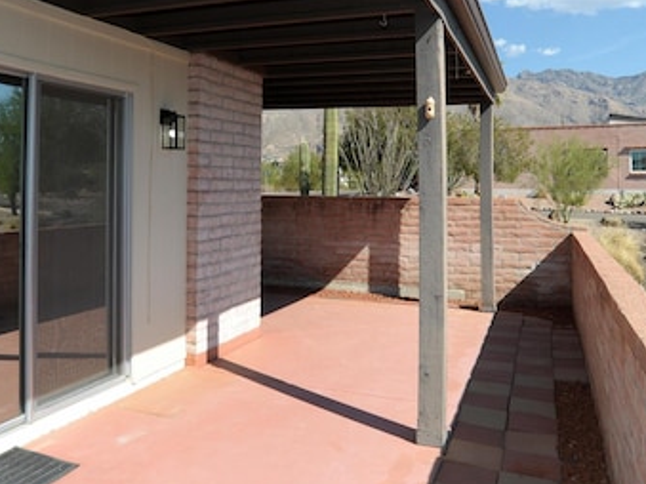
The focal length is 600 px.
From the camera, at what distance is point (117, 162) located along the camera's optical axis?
14.7 feet

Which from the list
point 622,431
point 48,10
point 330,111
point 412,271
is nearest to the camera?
point 622,431

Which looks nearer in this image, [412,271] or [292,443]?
[292,443]

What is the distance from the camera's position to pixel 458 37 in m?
4.67

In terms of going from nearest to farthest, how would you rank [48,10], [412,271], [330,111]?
[48,10] < [412,271] < [330,111]

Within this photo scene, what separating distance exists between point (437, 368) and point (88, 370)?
8.16 feet

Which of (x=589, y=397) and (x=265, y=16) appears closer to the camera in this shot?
(x=265, y=16)

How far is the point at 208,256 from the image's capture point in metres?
5.56

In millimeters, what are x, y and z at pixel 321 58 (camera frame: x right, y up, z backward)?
(-28, 1674, -5465)

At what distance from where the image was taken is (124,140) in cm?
452

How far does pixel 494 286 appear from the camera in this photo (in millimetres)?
8397

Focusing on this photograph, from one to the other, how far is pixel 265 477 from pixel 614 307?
2216 mm

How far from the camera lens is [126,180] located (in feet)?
14.9

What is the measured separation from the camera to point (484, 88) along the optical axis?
6619 millimetres

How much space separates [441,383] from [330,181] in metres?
8.22

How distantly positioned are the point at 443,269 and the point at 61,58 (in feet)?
9.50

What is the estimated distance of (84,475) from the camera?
3.34 meters

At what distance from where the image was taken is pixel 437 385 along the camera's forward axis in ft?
13.0

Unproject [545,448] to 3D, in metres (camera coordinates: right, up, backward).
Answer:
(1.40, -1.31, -3.95)

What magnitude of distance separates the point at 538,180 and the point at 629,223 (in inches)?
181

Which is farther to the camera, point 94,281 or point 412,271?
point 412,271

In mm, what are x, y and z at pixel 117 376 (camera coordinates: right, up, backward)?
(-1606, -1044, -4580)

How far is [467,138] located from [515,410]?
15248 millimetres
